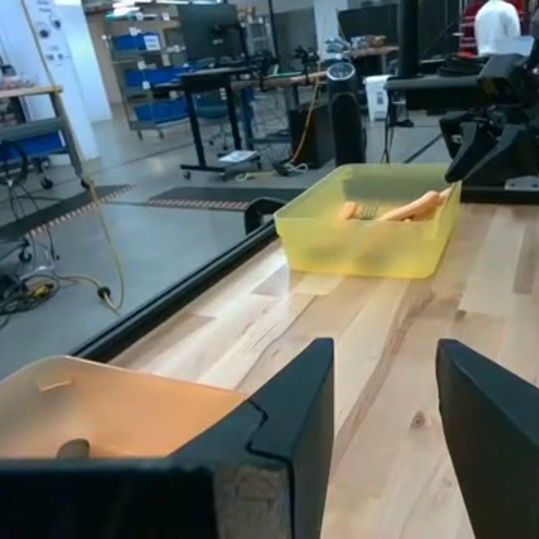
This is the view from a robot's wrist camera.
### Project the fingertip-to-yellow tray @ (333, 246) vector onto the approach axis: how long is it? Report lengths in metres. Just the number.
0.410

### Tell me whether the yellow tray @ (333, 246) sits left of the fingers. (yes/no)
Yes.

